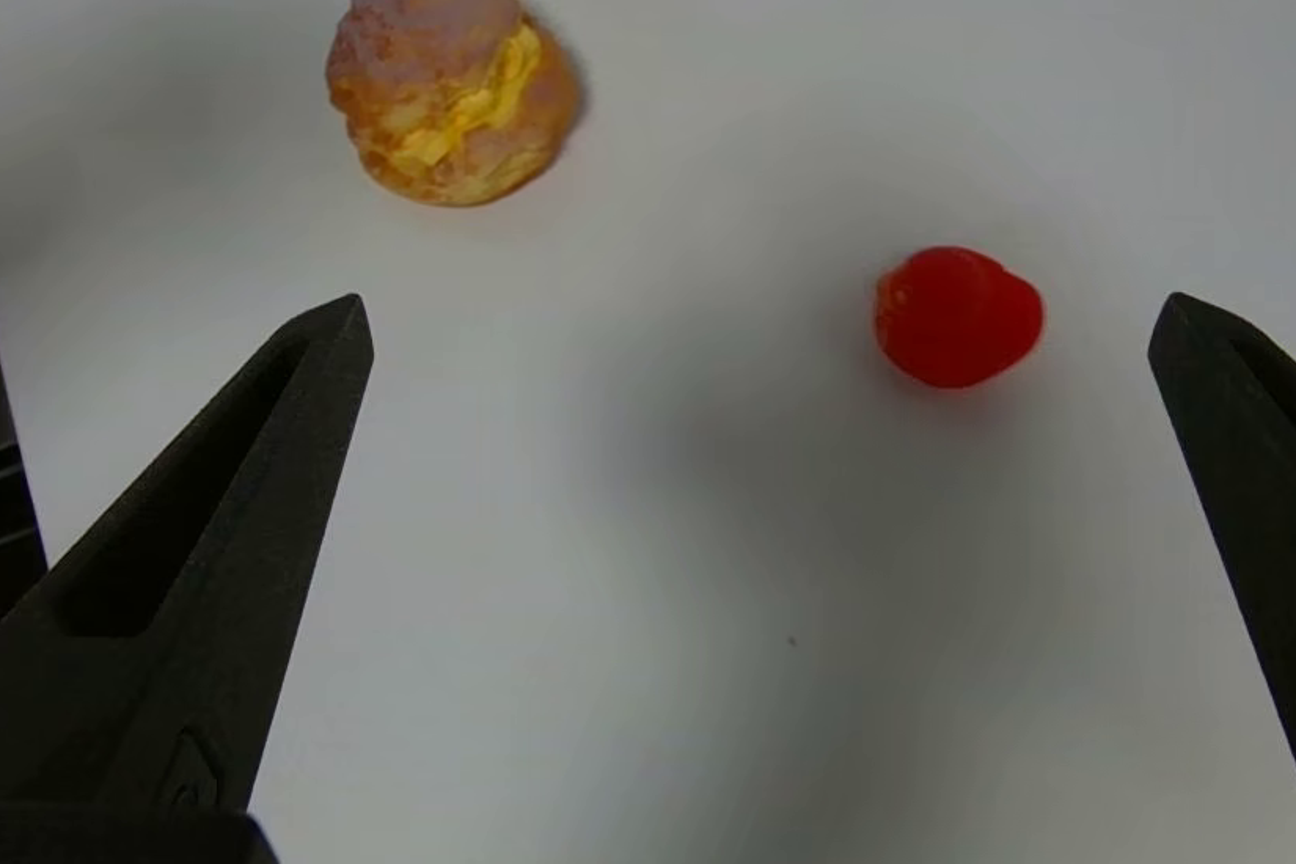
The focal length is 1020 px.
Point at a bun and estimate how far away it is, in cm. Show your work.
Location: (448, 71)
Endpoints: (354, 143), (535, 23)
Apparent span = √((535 - 354)² + (143 - 23)²) = 217 px
Physical span ≈ 6.8 cm
Distance from the camera = focal length × physical span / apparent span = 1020 × 6.8 / 217 = 32.0 cm
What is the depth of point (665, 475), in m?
0.320
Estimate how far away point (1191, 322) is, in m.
0.110
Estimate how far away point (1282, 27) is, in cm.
38.1
